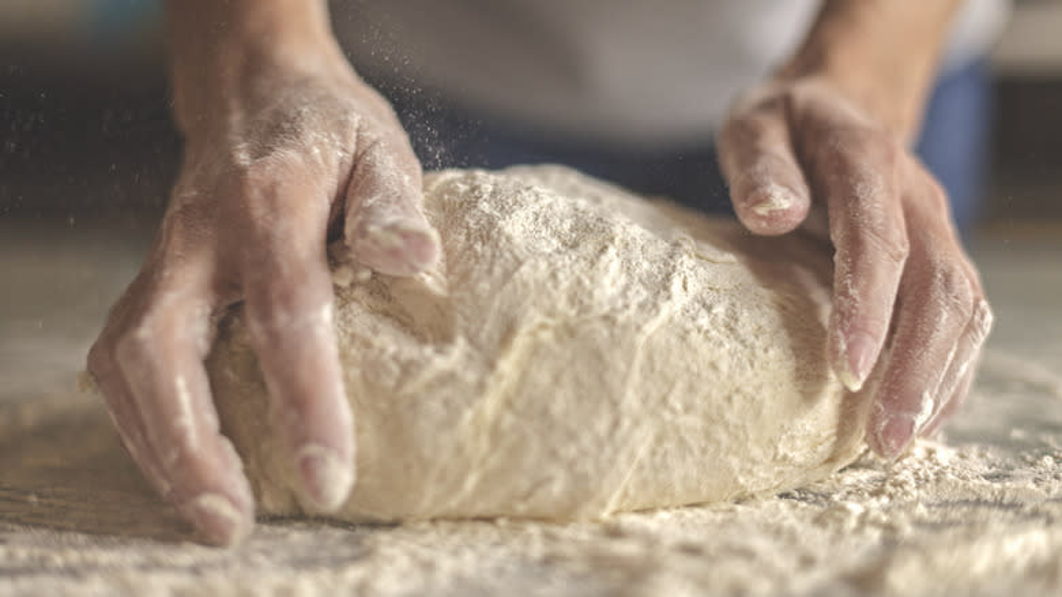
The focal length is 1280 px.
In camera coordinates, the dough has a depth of 0.32 metres.
